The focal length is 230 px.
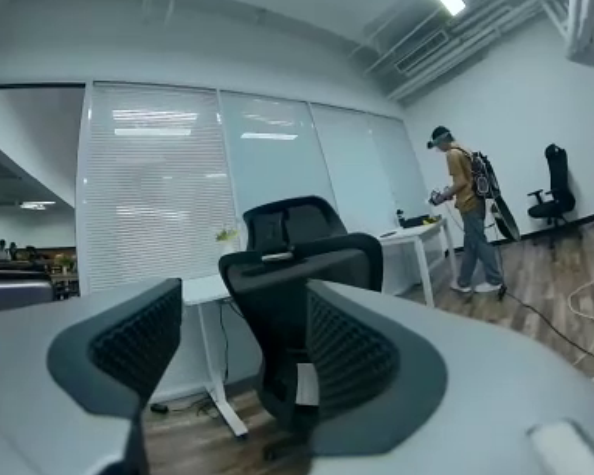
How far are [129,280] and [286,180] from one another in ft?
4.801

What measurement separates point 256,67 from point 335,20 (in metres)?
1.290

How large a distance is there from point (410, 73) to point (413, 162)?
1.327 meters

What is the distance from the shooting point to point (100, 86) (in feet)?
3.618

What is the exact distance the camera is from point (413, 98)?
3.342m

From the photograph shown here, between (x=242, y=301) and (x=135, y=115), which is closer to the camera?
(x=242, y=301)

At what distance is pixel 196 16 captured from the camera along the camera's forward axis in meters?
1.549

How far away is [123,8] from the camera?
1097mm

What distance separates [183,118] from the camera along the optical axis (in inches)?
59.67

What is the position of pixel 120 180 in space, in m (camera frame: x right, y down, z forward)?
(-1.172, -0.326, 1.249)

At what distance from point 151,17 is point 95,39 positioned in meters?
0.619

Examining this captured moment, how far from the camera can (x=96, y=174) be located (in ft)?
3.768

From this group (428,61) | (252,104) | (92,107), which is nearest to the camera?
(92,107)

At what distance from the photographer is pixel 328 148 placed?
2.389 metres

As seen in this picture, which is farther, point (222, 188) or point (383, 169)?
point (383, 169)

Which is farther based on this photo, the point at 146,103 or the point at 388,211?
the point at 388,211

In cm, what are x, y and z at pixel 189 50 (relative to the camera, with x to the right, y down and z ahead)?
(-92.4, -168.0, 152.5)

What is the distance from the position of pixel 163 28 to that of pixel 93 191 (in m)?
1.689

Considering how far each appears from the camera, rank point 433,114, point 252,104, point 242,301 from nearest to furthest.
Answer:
point 242,301, point 252,104, point 433,114

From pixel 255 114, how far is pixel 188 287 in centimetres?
157.8

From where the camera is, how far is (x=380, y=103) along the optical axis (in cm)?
319.7

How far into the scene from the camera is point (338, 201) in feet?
7.831

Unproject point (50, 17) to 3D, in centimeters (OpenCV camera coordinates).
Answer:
(-207.2, -177.8, 69.4)
